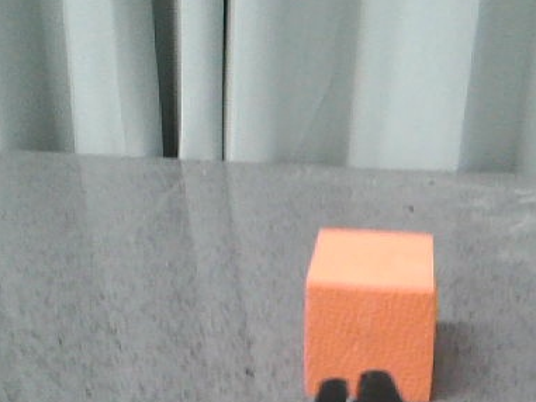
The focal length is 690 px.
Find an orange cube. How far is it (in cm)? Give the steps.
Pixel: (372, 279)
Opposite edges: (306, 311), (435, 318)
Size in pixels = √((435 - 306)² + (318 - 311)²) = 129 px
Actual size ≈ 5.7 cm
Distance from the camera = focal length × actual size / size in pixels = 690 × 5.7 / 129 = 30.5 cm
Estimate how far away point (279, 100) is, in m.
0.665
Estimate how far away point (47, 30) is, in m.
0.675
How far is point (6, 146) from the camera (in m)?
0.697
